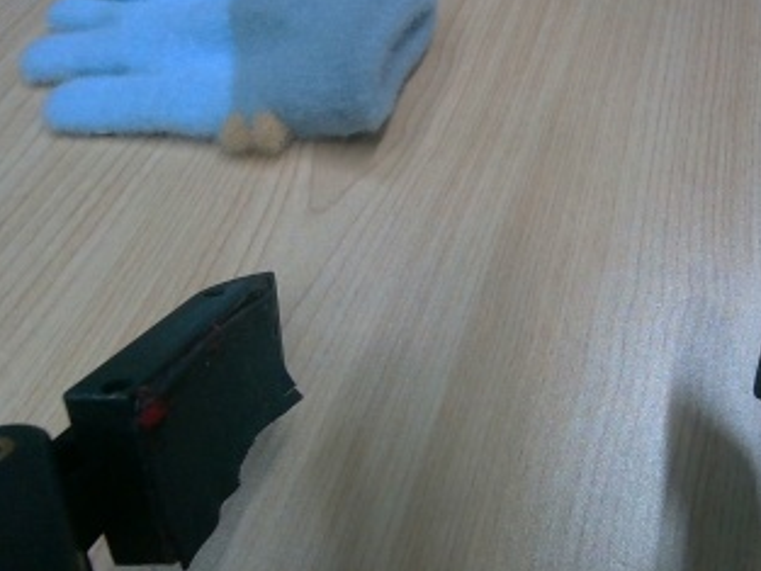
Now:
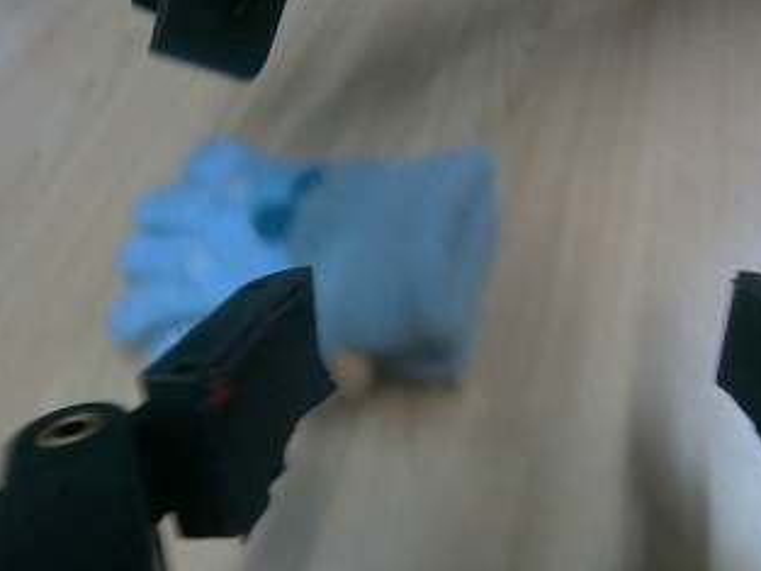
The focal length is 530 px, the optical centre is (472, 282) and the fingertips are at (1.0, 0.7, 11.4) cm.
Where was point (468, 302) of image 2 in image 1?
[394, 96]
